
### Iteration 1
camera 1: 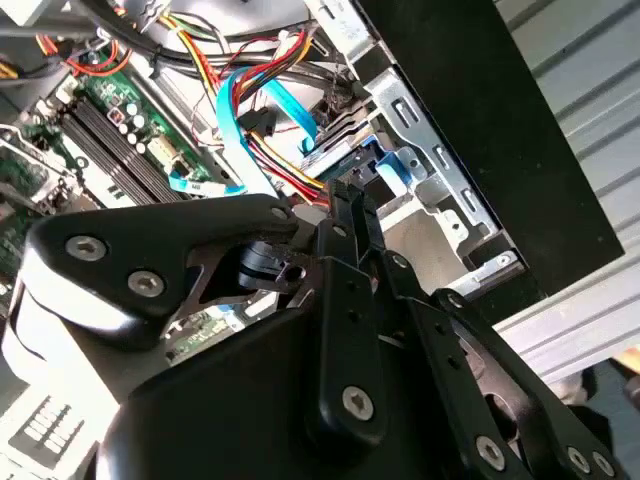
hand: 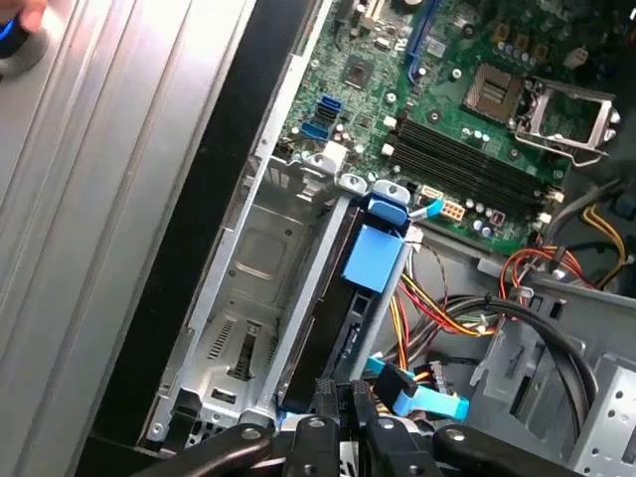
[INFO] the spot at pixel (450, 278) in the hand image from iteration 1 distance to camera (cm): 34.3

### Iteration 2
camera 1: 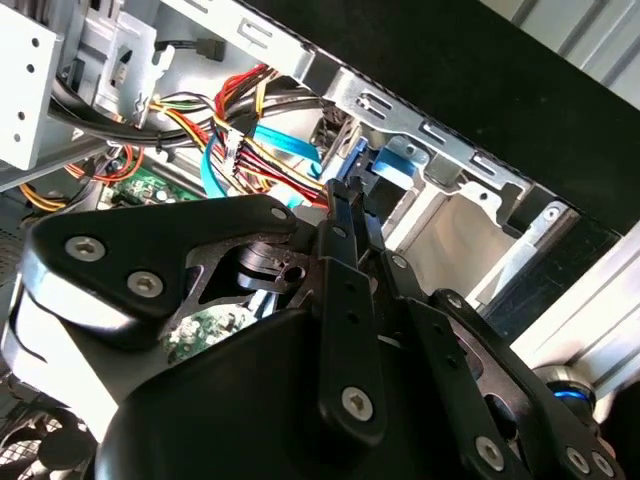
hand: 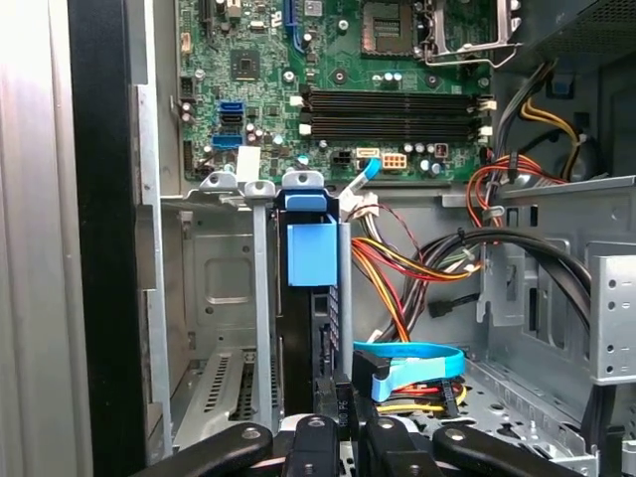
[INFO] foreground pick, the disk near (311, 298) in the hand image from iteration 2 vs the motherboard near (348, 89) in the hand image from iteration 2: disk
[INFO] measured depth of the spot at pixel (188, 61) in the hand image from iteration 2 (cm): 28.8
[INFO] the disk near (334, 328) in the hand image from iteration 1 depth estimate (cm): 18.4
